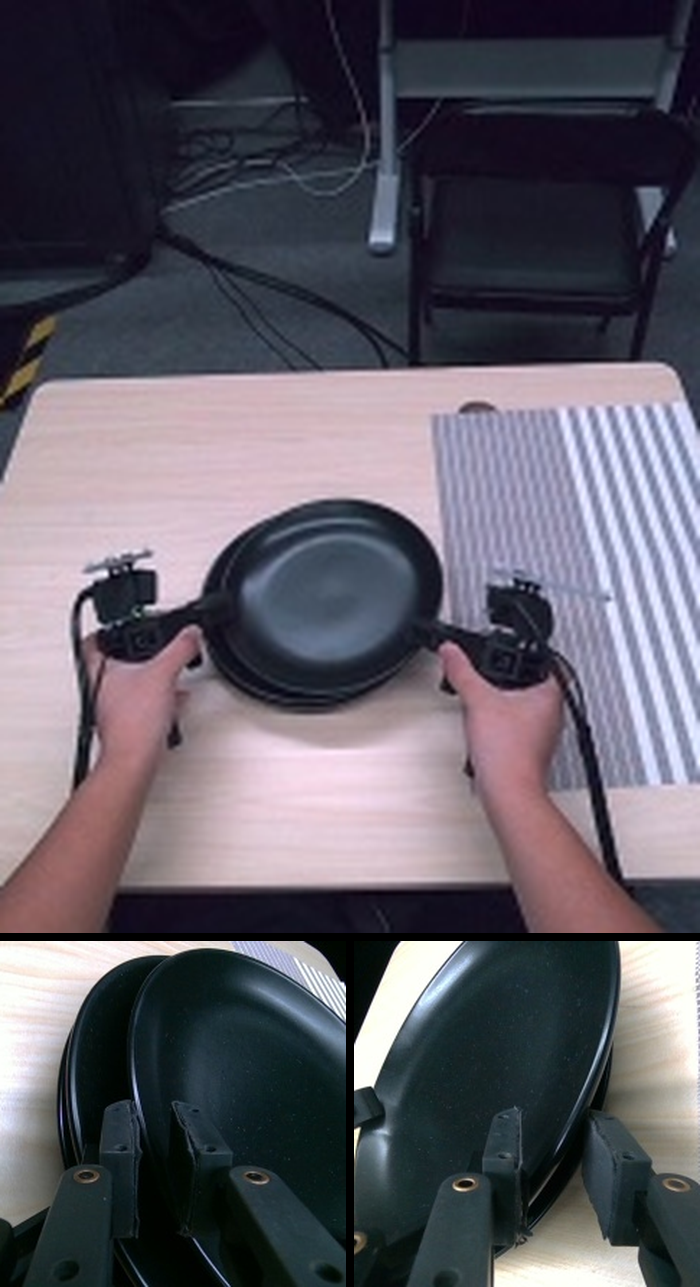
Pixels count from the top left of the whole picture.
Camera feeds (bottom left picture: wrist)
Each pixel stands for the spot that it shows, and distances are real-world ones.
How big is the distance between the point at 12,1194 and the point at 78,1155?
0.04 m

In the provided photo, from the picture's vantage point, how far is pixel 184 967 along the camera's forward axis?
0.611 ft

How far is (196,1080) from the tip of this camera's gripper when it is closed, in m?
0.07

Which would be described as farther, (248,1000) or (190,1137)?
(248,1000)

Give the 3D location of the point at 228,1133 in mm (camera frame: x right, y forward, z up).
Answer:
(30, 178, -11)

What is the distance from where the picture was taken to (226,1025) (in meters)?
0.21

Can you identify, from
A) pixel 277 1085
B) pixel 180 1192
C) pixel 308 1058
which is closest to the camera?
pixel 180 1192

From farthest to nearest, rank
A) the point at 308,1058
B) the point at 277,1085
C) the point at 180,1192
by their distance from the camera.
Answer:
the point at 308,1058, the point at 277,1085, the point at 180,1192

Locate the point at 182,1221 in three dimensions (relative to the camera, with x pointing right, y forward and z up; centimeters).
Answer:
(0.2, 8.5, -2.9)

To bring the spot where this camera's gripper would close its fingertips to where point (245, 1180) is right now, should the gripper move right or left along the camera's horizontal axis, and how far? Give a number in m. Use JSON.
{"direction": "right", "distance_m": 0.024}

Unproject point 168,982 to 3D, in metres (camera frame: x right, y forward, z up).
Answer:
(-0.003, 0.176, 0.074)

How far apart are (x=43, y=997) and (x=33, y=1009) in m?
0.01

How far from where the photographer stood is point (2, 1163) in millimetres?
113

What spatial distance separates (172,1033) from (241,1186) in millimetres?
120

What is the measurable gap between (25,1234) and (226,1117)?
0.449ft

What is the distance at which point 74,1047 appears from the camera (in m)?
0.10

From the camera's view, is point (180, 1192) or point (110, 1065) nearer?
point (180, 1192)

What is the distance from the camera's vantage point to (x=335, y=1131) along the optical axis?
22.1 cm

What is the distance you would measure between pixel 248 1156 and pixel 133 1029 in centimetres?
9.6

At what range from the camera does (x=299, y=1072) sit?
229 mm

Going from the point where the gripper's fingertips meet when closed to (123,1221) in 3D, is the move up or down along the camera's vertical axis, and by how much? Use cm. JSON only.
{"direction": "down", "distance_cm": 1.9}

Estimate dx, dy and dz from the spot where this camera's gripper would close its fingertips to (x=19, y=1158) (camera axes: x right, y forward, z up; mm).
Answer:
(-54, 4, -10)

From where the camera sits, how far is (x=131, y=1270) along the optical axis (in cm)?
8.1

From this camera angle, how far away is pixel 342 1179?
0.21 meters

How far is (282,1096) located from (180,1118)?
0.450 ft

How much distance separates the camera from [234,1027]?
0.695 feet

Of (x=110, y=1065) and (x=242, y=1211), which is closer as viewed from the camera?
(x=242, y=1211)
